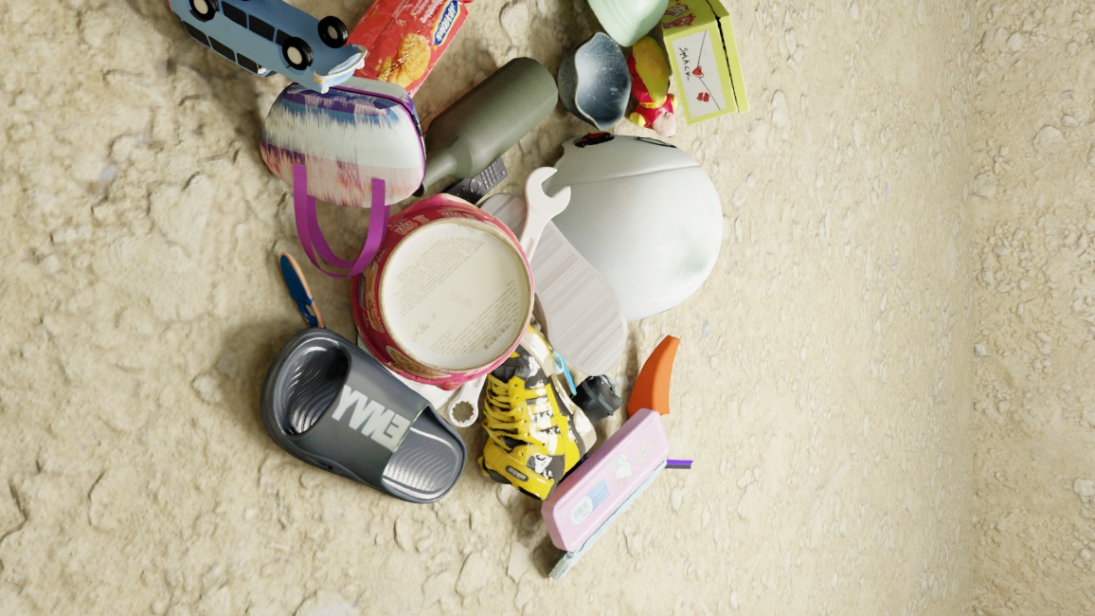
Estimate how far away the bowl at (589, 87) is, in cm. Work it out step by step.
Opposite edges: (597, 32), (598, 130)
Actual size across the view ≈ 11.5 cm
Size in pixels = sqrt((598 - 597)^2 + (130 - 32)^2) = 98 px
Focal length ≈ 870 px
Distance = focal length * actual size / size in pixels = 870 * 11.5 / 98 = 102.1 cm
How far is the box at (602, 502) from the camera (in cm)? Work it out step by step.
Opposite edges: (656, 412), (551, 577)
Actual size across the view ≈ 24.4 cm
Size in pixels = sqrt((656 - 551)^2 + (577 - 412)^2) = 196 px
Distance = focal length * actual size / size in pixels = 870 * 24.4 / 196 = 108.3 cm
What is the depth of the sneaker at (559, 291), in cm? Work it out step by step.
Opposite edges: (516, 194), (607, 373)
Actual size across the view ≈ 21.6 cm
Size in pixels = sqrt((607 - 516)^2 + (373 - 194)^2) = 201 px
Distance = focal length * actual size / size in pixels = 870 * 21.6 / 201 = 93.5 cm
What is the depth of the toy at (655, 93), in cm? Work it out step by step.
Opposite edges: (650, 36), (657, 134)
Actual size across the view ≈ 12.5 cm
Size in pixels = sqrt((657 - 650)^2 + (134 - 36)^2) = 98 px
Distance = focal length * actual size / size in pixels = 870 * 12.5 / 98 = 111.0 cm
